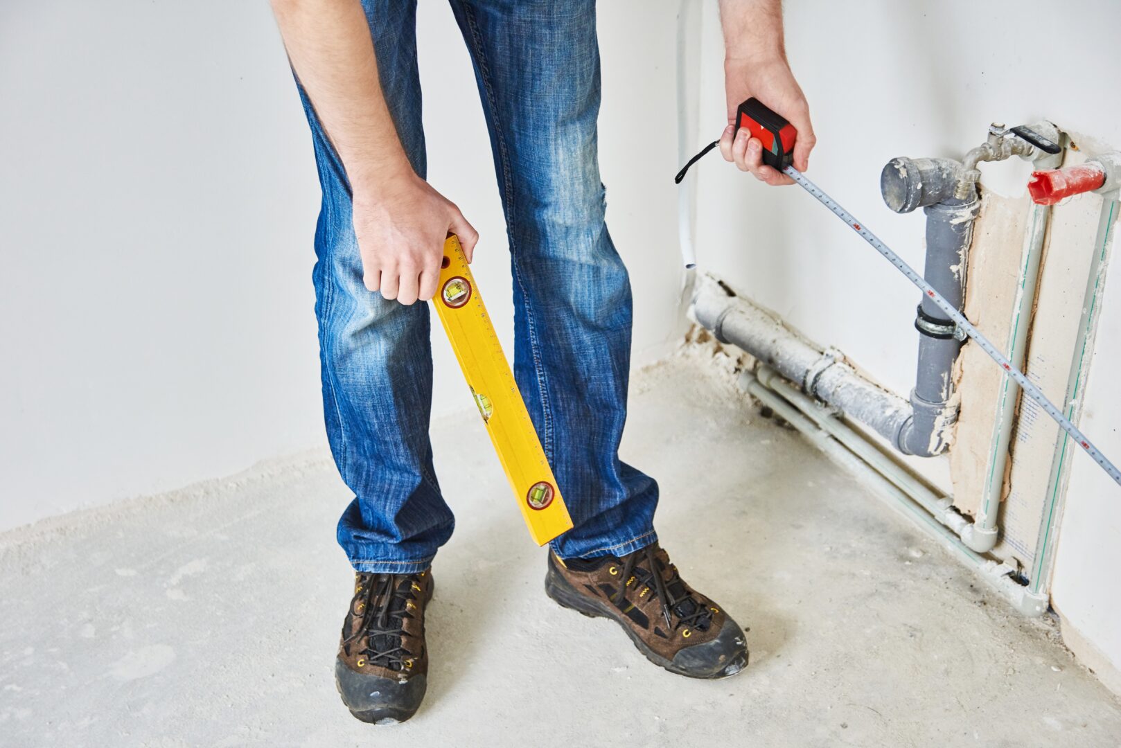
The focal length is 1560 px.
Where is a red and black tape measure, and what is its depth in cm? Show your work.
Location: (761, 130)
Edge pixels: (674, 177), (792, 127)
Size in pixels = sqrt((792 - 674)^2 + (177 - 127)^2) = 128 px
Actual size: about 13.7 cm
Distance from the camera = focal length * actual size / size in pixels = 1560 * 13.7 / 128 = 167.0 cm
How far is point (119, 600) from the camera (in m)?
2.045
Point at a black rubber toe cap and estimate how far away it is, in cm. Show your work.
Location: (379, 695)
Edge pixels: (335, 686), (419, 704)
Size in pixels = sqrt((419 - 335)^2 + (704 - 686)^2) = 86 px
Actual size: about 10.1 cm
Distance from the camera = focal length * actual size / size in pixels = 1560 * 10.1 / 86 = 183.2 cm
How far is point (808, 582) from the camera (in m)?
2.012
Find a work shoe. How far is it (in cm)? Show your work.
Location: (652, 611)
Edge pixels: (549, 555), (747, 661)
Size in pixels = sqrt((747 - 549)^2 + (661 - 555)^2) = 225 px
Actual size: about 27.2 cm
Distance from the camera = focal length * actual size / size in pixels = 1560 * 27.2 / 225 = 188.6 cm
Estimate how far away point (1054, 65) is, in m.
1.694
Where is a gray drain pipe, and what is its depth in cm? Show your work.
Location: (945, 279)
Edge pixels: (934, 158), (934, 454)
Size in pixels = 454 - 158 = 296 px
Actual size: about 35.1 cm
Distance from the camera = focal length * actual size / size in pixels = 1560 * 35.1 / 296 = 185.0 cm
